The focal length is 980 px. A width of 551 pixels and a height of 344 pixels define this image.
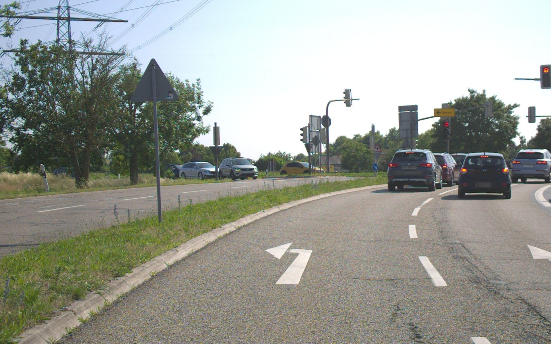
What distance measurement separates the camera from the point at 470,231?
1814 centimetres

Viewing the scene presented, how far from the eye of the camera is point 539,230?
1864 centimetres

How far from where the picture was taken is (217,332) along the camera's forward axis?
8.10 m

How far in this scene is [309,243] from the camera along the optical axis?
51.3 ft

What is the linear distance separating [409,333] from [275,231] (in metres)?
9.82

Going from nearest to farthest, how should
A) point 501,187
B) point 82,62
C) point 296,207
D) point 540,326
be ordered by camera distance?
point 540,326, point 296,207, point 501,187, point 82,62

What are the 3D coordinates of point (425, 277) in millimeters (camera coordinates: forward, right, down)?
(11588, 1791, 1277)

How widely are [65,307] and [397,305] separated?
3220 millimetres

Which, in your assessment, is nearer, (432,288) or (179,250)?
(432,288)

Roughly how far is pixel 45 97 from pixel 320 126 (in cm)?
3119

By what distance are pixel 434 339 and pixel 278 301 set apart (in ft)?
7.28

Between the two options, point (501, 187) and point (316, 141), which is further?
point (316, 141)

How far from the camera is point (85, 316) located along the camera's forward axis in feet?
27.7

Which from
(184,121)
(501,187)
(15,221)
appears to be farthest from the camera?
(184,121)

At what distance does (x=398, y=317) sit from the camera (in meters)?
8.88

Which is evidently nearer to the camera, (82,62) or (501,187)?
(501,187)

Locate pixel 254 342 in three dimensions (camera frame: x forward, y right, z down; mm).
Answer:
(7711, -149, 1361)

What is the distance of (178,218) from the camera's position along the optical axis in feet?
60.6

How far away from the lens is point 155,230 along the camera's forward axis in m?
16.1

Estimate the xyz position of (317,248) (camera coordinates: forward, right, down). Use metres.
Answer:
(14.84, 0.66, 1.20)

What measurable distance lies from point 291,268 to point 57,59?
29438 mm

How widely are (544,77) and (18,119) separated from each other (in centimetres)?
3062

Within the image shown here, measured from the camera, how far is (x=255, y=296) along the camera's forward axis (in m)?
10.1
